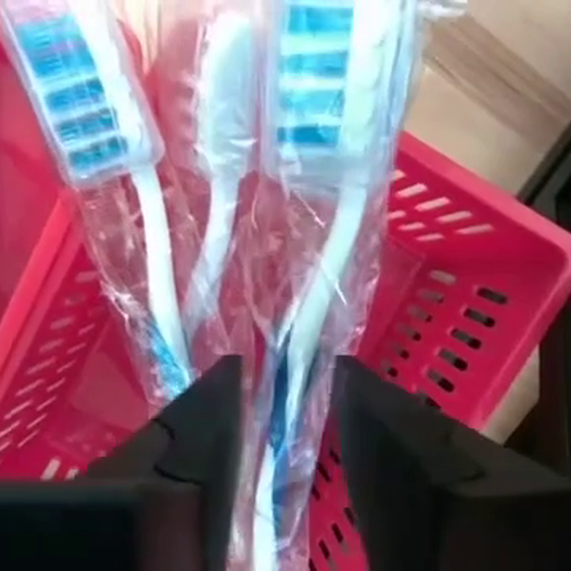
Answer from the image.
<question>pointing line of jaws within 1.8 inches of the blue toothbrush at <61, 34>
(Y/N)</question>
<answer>N.</answer>
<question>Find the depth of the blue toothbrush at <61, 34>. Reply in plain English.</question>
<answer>Maybe 3.5 inches.</answer>
